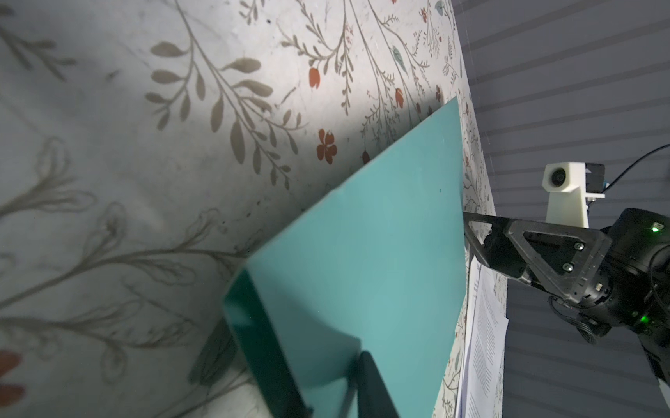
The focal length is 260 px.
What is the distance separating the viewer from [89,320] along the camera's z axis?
0.063m

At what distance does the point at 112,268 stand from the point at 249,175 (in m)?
0.048

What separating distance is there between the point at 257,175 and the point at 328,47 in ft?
0.268

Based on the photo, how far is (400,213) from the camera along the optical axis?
6.16 inches

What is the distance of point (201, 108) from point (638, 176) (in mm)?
725

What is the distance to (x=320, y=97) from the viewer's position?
0.134 metres

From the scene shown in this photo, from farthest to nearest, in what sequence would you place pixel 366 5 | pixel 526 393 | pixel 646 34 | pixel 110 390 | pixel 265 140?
pixel 526 393, pixel 646 34, pixel 366 5, pixel 265 140, pixel 110 390

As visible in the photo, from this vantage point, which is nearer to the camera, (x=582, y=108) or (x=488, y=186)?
(x=582, y=108)

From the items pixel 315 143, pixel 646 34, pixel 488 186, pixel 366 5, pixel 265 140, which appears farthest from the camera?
pixel 488 186

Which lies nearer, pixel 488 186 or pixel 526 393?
pixel 488 186

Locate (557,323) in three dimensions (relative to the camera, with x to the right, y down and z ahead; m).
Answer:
(0.629, 0.304, 0.727)

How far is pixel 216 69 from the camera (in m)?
0.091

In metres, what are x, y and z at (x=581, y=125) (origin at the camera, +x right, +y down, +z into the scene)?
(0.423, -0.134, 0.450)

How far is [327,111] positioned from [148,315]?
110 millimetres

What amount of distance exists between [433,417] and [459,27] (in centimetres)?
48.5

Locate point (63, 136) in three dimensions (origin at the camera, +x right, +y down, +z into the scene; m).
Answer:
(-0.063, -0.016, 0.061)

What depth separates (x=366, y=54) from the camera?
0.562 feet

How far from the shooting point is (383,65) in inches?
7.45

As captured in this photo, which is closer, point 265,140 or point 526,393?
point 265,140

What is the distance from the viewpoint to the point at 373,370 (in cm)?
8.2

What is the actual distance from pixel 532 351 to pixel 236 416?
3.014 ft

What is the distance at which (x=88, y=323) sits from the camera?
62 mm

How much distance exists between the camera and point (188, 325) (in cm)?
8.0
